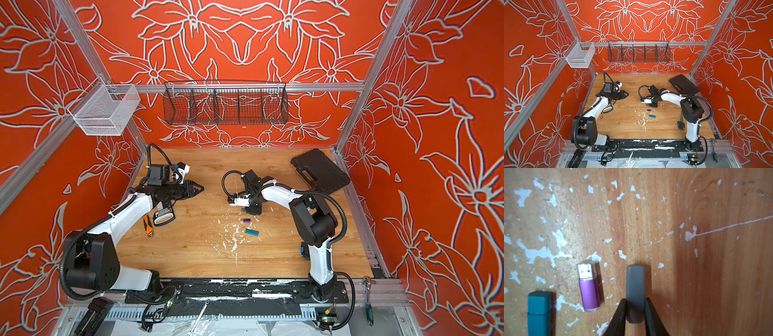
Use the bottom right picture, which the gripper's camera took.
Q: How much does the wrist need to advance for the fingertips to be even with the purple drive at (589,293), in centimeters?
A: Around 0.7 cm forward.
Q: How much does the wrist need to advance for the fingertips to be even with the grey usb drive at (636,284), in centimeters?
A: Around 0.6 cm forward.
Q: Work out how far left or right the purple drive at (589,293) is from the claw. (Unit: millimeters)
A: Approximately 50 mm to the left.
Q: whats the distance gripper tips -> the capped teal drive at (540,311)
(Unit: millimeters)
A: Close to 100 mm.
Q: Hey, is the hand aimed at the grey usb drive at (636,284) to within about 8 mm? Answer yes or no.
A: no
